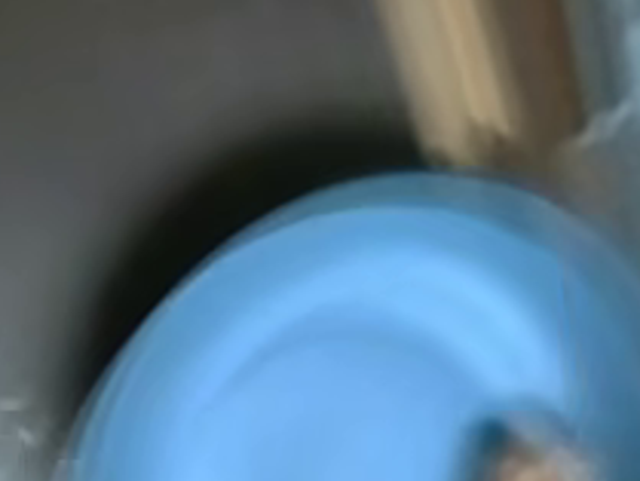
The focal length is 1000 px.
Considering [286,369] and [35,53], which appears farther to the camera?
[286,369]

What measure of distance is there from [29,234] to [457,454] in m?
0.165

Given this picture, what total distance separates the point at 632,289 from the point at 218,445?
163 millimetres

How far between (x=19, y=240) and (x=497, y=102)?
169mm

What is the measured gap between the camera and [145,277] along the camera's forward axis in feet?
1.053

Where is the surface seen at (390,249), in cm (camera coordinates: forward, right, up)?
(33.3, 2.4, -0.3)

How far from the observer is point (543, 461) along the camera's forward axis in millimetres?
364

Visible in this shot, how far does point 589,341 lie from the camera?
13.57 inches

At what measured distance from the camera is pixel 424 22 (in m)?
0.344

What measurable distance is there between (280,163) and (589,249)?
12.2cm

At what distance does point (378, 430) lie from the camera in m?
0.347

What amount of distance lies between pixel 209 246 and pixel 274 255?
2.7 centimetres

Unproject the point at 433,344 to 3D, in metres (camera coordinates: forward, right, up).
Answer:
(0.352, 0.040, -0.036)

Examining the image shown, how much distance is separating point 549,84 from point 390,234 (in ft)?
0.291

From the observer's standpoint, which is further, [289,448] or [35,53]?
[289,448]

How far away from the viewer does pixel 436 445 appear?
13.91 inches

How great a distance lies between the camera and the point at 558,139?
36.2cm

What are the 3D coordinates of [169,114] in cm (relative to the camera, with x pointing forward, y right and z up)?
(32.1, -4.8, 4.1)

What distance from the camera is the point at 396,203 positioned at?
1.041ft

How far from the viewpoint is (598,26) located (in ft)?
1.168
